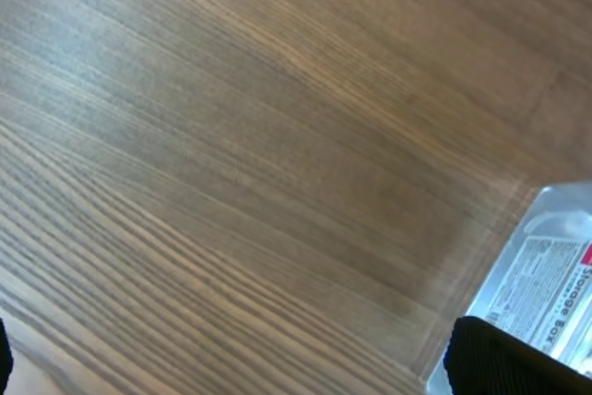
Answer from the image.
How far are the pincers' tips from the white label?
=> around 8.8 in
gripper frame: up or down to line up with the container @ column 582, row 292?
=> down
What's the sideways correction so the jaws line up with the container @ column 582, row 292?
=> 6.5 in to the right
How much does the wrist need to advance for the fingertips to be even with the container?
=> around 3.9 in
